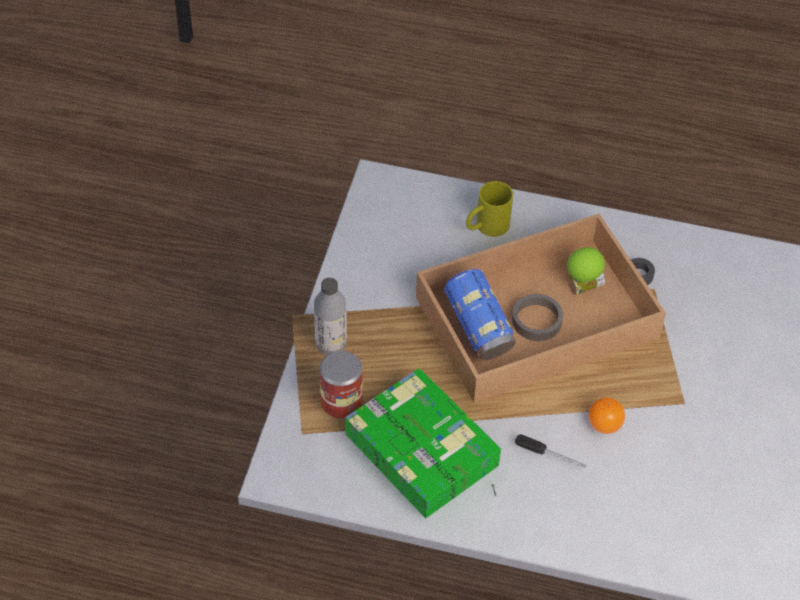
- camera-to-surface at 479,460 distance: 9 feet.
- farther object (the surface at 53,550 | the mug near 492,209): The surface at 53,550.
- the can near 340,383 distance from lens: 9 feet.
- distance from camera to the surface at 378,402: 9 feet.
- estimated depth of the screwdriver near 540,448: 9 feet.
